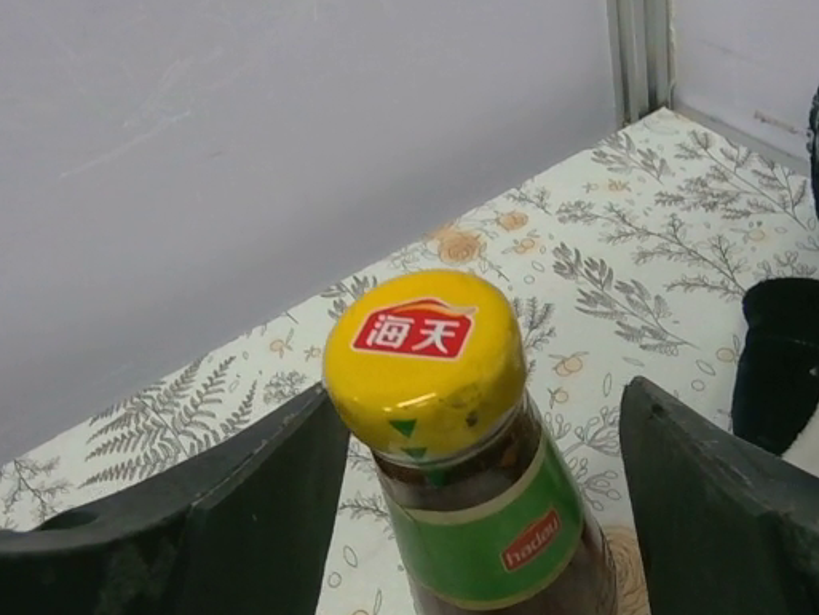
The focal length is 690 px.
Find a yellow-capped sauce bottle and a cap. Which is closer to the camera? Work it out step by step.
Yellow-capped sauce bottle: at (505, 555), depth ≈ 12.6 cm
Cap: at (425, 360), depth ≈ 10.5 cm
Depths: 10.5 < 12.6
Answer: cap
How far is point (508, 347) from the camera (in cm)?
10.7
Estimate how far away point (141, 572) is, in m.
0.064
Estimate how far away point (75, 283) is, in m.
0.390
